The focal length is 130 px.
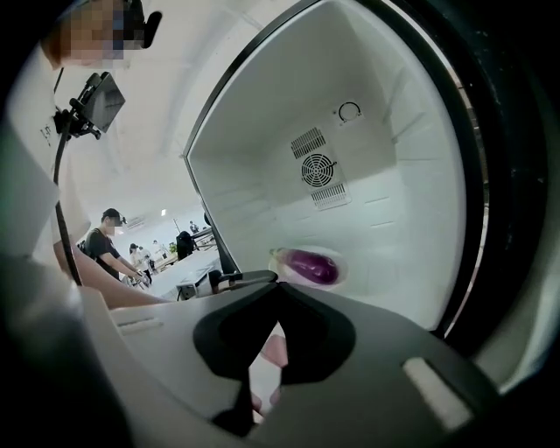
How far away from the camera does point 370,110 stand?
0.18m

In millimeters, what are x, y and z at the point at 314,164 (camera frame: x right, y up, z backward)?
(84, 139, -302)

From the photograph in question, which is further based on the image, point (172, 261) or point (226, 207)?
point (172, 261)

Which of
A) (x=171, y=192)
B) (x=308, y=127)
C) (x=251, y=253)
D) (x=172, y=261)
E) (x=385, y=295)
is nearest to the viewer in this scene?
(x=385, y=295)

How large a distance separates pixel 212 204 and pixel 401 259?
18.01 inches

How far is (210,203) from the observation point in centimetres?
28.8

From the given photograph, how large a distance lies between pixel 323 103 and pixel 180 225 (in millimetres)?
5147

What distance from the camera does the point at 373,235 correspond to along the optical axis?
287mm

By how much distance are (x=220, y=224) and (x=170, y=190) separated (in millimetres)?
4614

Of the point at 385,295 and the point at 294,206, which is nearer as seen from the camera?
the point at 385,295

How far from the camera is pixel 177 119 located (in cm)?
213.7

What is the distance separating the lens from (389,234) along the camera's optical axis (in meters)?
0.26

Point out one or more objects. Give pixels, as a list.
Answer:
- plate (340, 263)
- eggplant (312, 266)

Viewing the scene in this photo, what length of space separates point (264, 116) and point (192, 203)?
4703mm

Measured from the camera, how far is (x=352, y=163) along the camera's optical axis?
0.838 ft

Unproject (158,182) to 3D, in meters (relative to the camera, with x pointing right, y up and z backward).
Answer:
(-3.731, 1.190, -3.135)

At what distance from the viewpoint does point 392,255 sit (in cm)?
25.7

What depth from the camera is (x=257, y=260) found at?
358mm
